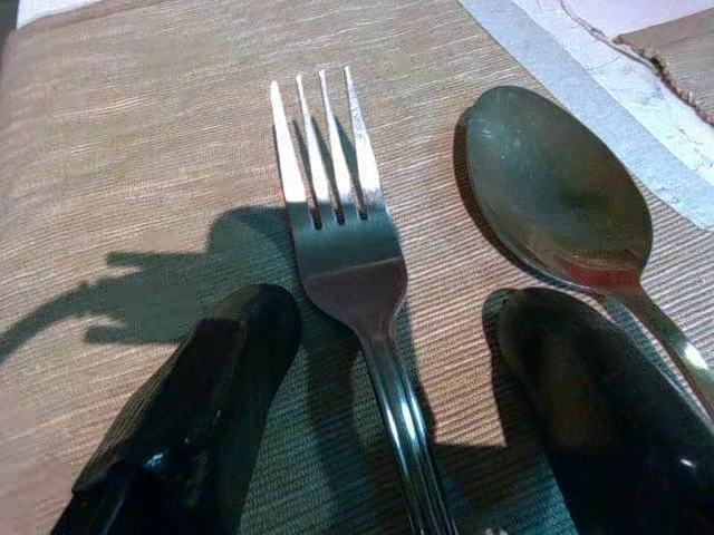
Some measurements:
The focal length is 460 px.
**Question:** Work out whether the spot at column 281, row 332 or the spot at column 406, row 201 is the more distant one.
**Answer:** The spot at column 406, row 201

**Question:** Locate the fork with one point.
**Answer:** column 334, row 224

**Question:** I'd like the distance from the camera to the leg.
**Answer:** I can't tell, because I don't see any leg.

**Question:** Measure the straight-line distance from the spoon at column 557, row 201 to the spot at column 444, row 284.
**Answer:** Approximately 38 millimeters

